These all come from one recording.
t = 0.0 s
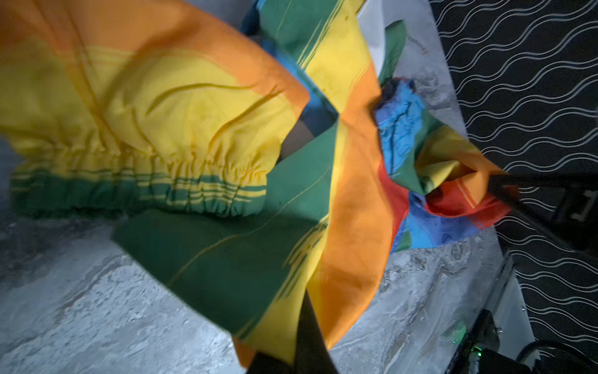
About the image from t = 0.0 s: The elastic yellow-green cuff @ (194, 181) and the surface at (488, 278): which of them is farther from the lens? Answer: surface at (488, 278)
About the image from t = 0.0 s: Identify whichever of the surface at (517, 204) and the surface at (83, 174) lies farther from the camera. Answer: surface at (517, 204)
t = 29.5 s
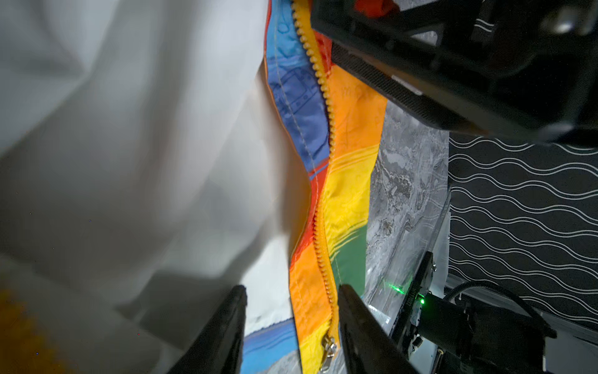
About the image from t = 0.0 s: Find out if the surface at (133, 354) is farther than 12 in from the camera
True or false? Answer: False
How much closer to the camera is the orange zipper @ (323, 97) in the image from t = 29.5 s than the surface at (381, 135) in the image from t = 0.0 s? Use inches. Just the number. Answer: 3.6
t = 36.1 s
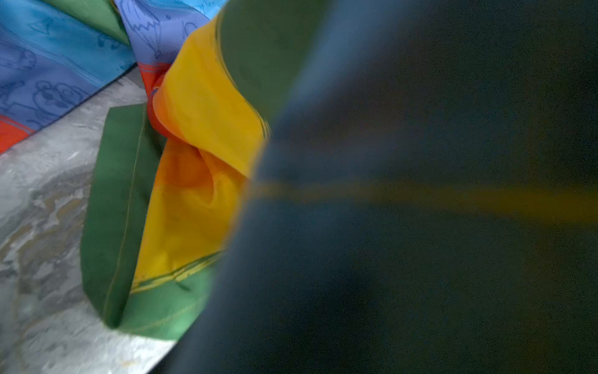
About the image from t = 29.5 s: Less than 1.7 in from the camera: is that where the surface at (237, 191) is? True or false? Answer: False
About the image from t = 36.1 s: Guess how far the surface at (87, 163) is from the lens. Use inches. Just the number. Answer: 5.7
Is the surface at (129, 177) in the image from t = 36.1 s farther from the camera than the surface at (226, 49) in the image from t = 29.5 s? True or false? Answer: True
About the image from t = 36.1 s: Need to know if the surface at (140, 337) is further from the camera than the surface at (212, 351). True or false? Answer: True
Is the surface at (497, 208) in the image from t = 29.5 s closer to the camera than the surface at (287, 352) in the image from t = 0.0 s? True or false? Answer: False
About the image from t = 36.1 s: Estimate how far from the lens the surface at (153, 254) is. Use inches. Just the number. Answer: 5.3
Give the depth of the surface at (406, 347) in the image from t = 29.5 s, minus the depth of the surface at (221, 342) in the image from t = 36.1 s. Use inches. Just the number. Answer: 9.6
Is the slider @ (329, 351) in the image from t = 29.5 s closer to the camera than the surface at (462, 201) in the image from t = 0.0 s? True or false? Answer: True
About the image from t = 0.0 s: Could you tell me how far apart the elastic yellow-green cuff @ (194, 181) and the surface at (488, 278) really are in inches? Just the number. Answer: 23.4
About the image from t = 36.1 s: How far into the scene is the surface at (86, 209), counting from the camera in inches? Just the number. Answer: 5.4
